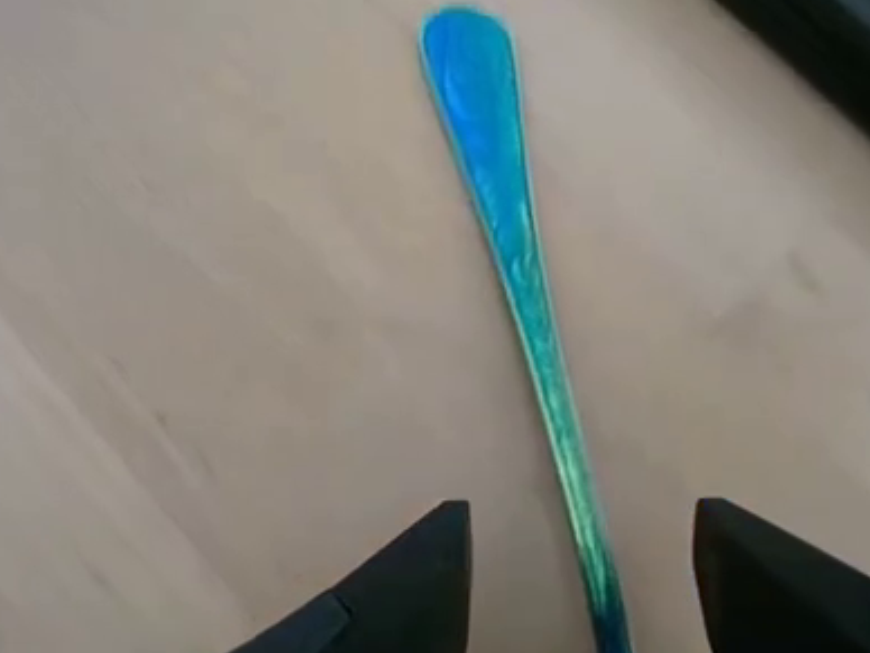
Estimate how much forward motion is left before the fingertips come level with the fork at column 541, row 353. Use centimeters.
1.9
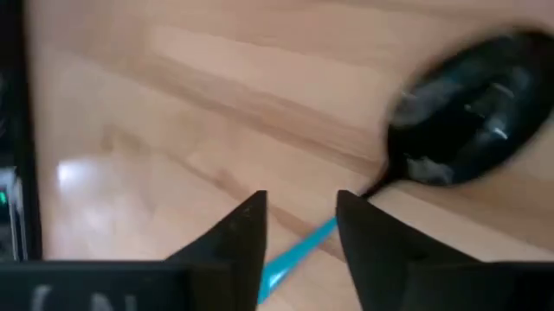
Estimate how much forward motion is left before the fingertips come level with the spoon at column 468, row 121. Use centimeters.
1.0
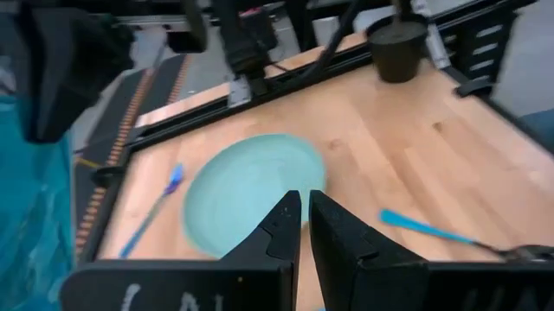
Estimate how much forward motion is left before the fingertips come level with the plate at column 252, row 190. Use centimeters.
34.2
